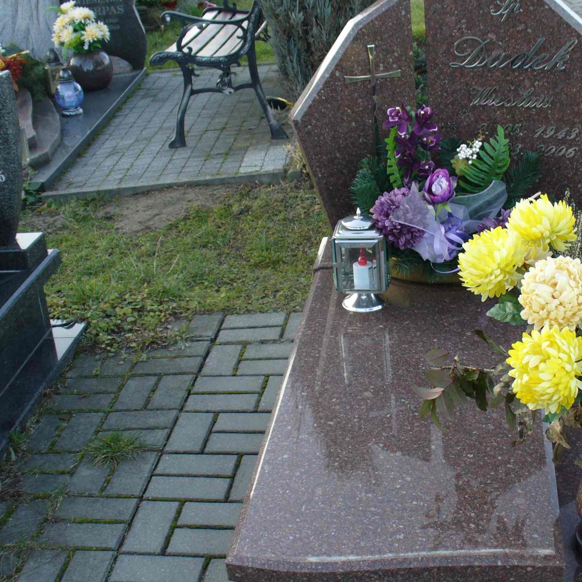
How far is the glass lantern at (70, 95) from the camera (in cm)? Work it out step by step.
Endpoints: (70, 70), (65, 116)
Real size ≈ 25.1 cm
Apparent size = √((70 − 65)² + (116 − 70)²) = 46 px
Focal length ≈ 1030 px
Depth = focal length × real size / apparent size = 1030 × 25.1 / 46 = 562.0 cm
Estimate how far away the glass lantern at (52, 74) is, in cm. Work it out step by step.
Endpoints: (51, 47), (51, 95)
Real size ≈ 27.4 cm
Apparent size = 95 − 47 = 48 px
Depth = focal length × real size / apparent size = 1030 × 27.4 / 48 = 588.0 cm
